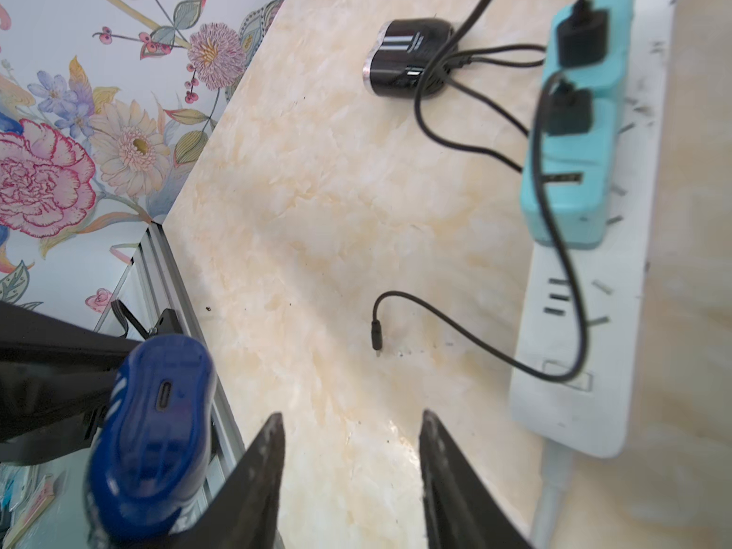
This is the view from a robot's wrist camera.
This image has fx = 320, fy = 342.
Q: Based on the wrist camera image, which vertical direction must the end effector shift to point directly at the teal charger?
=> Nudge it up.
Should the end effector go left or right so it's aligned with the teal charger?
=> The answer is right.
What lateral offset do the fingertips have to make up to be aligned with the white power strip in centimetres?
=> From here, 8.9cm to the right.
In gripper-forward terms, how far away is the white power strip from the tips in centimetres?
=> 2.4cm along the approach axis.
